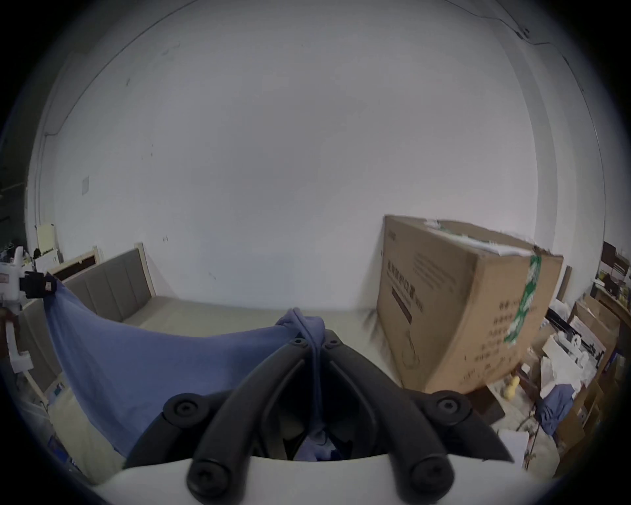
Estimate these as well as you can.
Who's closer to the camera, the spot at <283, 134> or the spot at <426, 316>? The spot at <426, 316>
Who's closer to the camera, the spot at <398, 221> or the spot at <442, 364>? The spot at <442, 364>
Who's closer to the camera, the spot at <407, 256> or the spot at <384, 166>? The spot at <407, 256>
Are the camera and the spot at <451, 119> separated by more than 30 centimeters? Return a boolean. True
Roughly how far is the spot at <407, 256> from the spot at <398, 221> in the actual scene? 17.3 centimeters
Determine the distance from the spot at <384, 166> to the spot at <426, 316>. 66.6 centimeters
